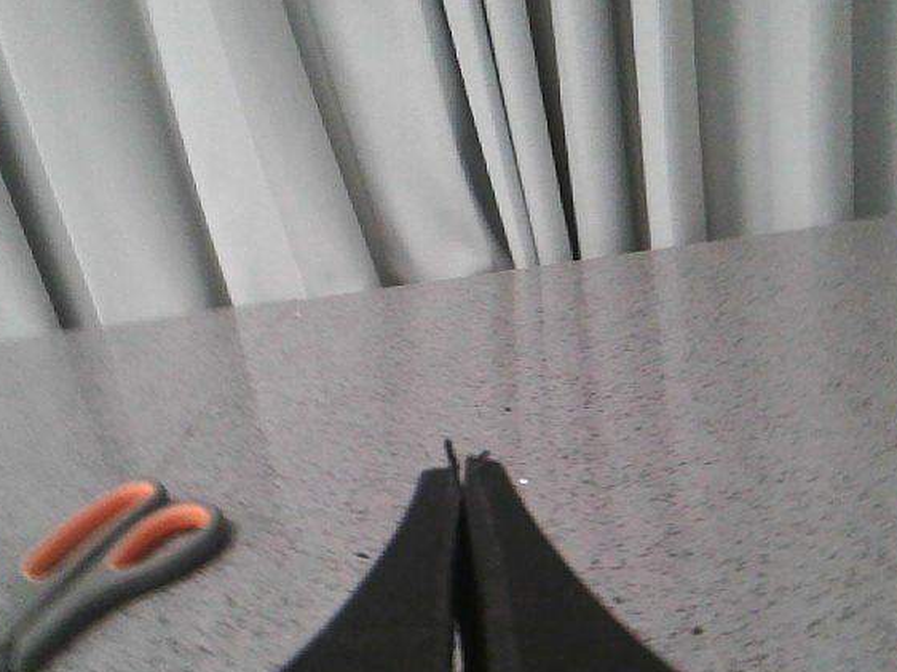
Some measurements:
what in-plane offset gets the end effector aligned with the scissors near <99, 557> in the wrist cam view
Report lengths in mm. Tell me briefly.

Go 145 mm left and 132 mm down.

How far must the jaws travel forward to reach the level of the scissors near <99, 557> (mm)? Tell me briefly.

Around 164 mm to go.

